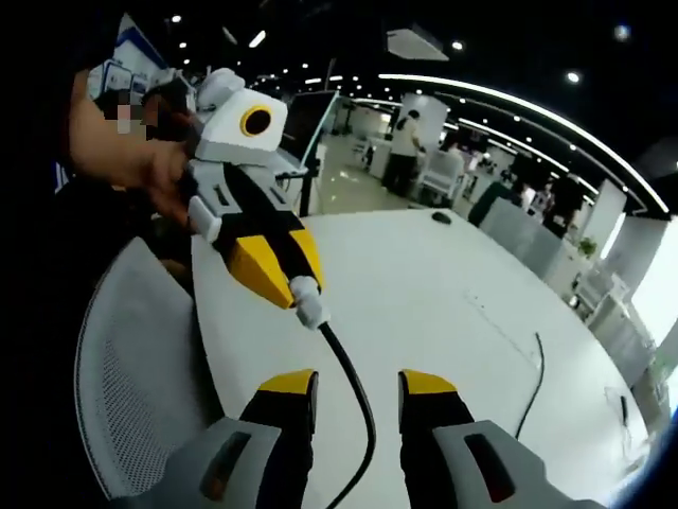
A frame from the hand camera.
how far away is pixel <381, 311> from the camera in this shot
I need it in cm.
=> Depth: 43 cm.
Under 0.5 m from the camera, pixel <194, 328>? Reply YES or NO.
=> YES.
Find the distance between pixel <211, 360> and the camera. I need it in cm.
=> Looks like 26 cm.
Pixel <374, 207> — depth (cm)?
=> About 291 cm.
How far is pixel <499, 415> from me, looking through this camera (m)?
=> The camera is 0.27 m from pixel <499, 415>.
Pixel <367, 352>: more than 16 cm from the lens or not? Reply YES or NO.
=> YES.
